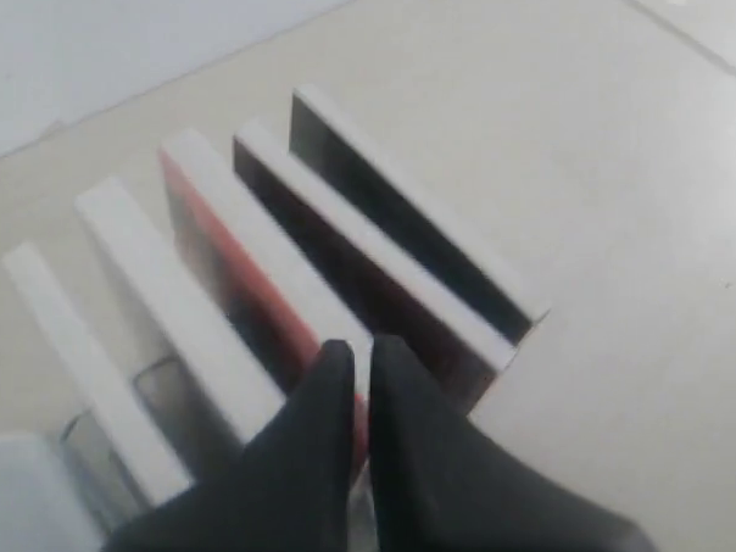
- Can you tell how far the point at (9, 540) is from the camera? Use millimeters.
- 351 mm.
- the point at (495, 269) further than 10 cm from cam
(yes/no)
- Yes.
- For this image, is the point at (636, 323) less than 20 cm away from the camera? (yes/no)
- No.
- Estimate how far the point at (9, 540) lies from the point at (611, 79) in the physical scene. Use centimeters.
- 60.8 cm.
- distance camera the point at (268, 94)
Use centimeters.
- 54.9 cm.
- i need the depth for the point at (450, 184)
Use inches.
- 20.0 in.
